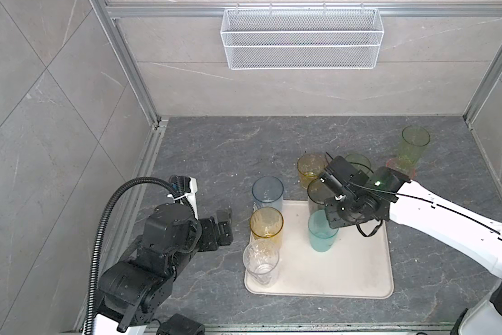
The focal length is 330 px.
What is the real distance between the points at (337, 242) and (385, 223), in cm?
15.3
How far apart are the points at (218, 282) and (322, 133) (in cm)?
60.0
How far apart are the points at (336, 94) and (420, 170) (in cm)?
39.1
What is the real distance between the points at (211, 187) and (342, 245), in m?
0.44
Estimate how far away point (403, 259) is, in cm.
89.7
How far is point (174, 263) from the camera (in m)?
0.51
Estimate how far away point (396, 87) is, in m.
1.17
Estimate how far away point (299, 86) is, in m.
1.17
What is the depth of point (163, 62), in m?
1.09
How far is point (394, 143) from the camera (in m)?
1.16
